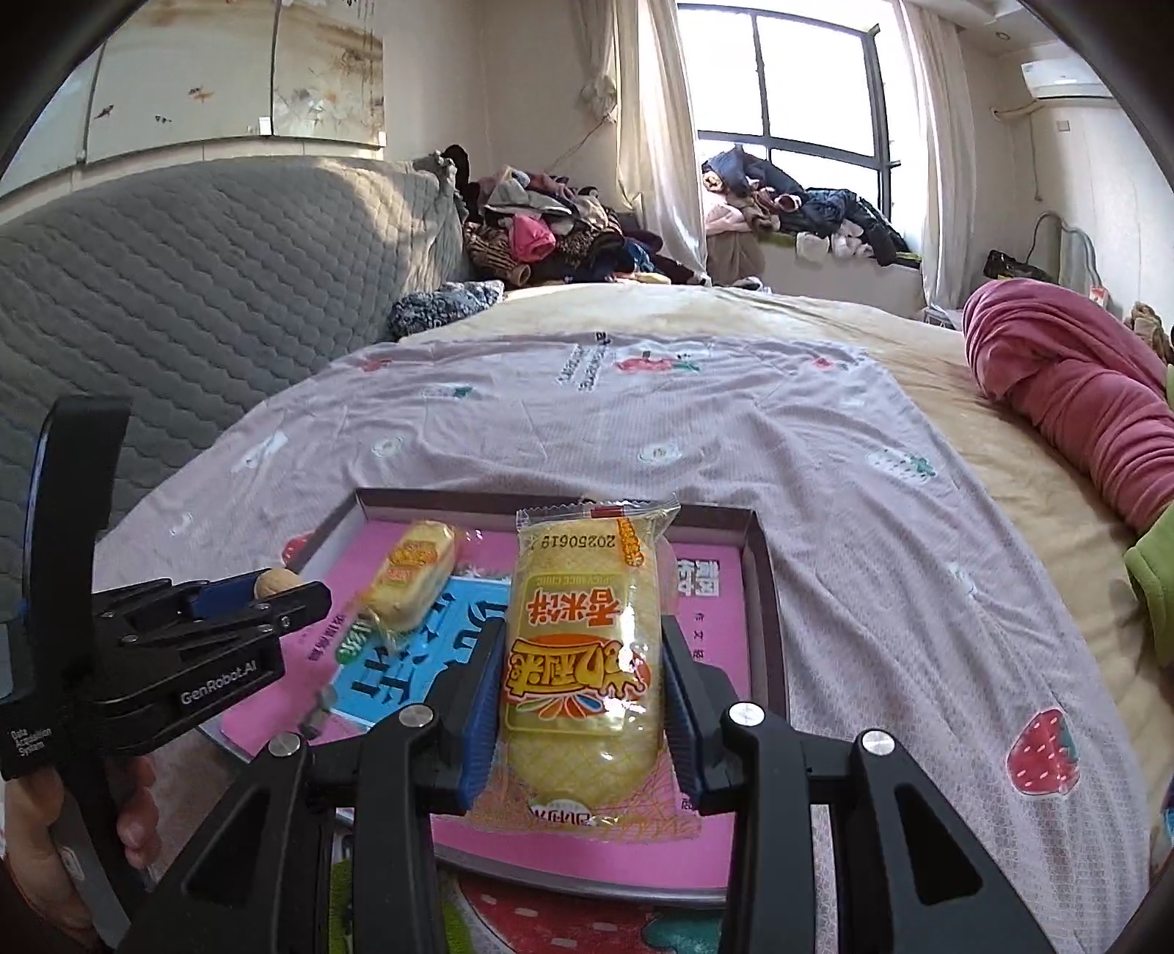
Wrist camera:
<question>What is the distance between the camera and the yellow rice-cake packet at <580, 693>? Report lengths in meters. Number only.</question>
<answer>0.093</answer>
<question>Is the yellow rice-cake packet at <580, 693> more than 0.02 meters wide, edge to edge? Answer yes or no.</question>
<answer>yes</answer>
